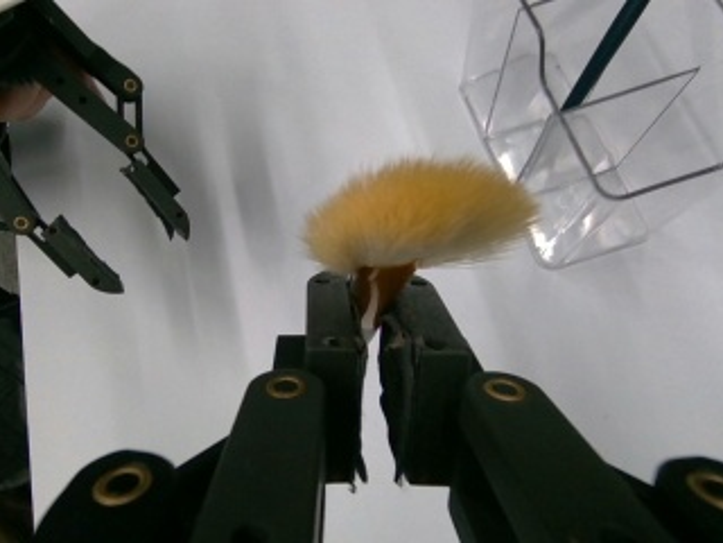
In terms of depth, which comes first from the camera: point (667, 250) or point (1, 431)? point (667, 250)
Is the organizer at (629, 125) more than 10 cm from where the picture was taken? Yes.
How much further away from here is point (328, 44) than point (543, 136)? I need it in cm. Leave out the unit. 10.8
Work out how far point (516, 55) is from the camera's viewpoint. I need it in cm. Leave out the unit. 21.7
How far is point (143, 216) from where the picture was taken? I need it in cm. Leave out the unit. 29.2
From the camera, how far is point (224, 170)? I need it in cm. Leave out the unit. 29.7
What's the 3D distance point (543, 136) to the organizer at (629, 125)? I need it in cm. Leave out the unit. 5.1
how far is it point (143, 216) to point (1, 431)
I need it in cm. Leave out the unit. 19.5
